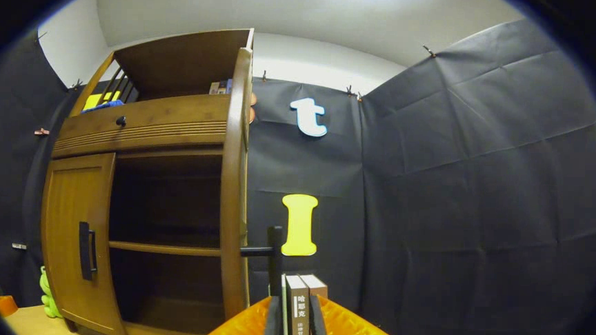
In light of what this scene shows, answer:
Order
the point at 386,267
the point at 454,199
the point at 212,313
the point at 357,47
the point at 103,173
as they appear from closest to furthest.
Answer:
1. the point at 103,173
2. the point at 212,313
3. the point at 454,199
4. the point at 386,267
5. the point at 357,47

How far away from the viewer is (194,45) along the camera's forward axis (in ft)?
2.244

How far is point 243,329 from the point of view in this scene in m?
0.080

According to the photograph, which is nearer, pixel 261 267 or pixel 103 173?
pixel 103 173

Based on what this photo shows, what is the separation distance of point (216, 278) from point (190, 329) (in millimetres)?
257

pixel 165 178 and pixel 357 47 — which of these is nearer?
pixel 165 178

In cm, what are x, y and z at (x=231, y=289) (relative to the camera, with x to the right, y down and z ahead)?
(-4.1, 8.3, 11.0)

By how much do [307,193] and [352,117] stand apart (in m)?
0.654

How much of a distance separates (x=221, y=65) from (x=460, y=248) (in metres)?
1.228

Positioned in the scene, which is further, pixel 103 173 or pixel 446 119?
pixel 446 119

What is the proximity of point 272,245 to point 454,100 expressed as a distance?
96.0 cm

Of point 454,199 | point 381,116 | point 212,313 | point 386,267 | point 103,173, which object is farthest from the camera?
point 381,116

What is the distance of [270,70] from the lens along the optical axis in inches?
60.63

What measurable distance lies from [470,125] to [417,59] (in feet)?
8.232

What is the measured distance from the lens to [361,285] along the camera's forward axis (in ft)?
3.167

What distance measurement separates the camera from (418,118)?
0.907m

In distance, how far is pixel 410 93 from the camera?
3.198 ft

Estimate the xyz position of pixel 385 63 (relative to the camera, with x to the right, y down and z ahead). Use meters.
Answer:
(1.139, -1.595, 2.454)

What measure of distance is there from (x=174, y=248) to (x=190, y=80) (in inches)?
34.20

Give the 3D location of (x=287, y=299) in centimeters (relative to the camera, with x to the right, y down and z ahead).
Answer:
(-2.0, 33.9, 41.8)

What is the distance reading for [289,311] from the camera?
1.332ft

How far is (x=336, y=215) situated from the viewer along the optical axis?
1080 mm

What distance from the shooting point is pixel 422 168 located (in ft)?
2.753
